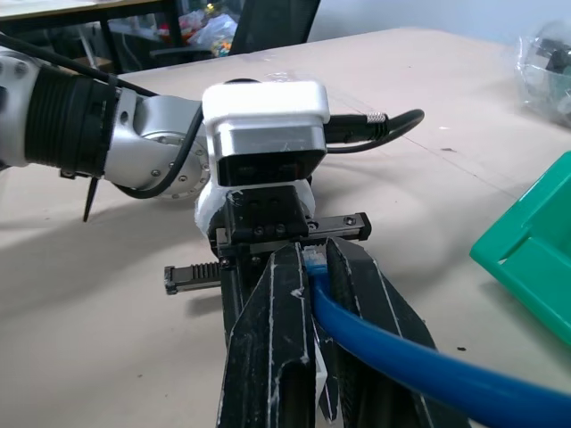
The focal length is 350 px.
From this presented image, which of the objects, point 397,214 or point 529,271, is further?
point 397,214

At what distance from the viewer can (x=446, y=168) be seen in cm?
28.5

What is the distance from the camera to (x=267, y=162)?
5.32 inches

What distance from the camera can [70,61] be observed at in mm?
191

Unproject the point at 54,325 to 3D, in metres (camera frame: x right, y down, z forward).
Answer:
(-0.120, 0.059, 0.183)

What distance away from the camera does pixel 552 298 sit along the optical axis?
5.93 inches

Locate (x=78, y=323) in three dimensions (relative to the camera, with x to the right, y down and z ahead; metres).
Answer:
(-0.107, 0.057, 0.184)

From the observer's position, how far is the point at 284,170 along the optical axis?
14.6cm

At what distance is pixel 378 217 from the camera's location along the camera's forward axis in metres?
0.241

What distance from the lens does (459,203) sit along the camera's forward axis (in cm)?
24.8

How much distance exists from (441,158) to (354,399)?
275mm

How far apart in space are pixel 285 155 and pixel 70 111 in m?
0.129

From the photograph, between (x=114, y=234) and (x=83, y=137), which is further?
(x=114, y=234)

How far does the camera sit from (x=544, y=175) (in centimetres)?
16.8

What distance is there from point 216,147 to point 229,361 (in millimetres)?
87

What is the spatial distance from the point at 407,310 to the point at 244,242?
0.096 metres

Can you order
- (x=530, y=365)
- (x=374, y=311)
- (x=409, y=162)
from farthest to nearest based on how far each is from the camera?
(x=409, y=162)
(x=530, y=365)
(x=374, y=311)
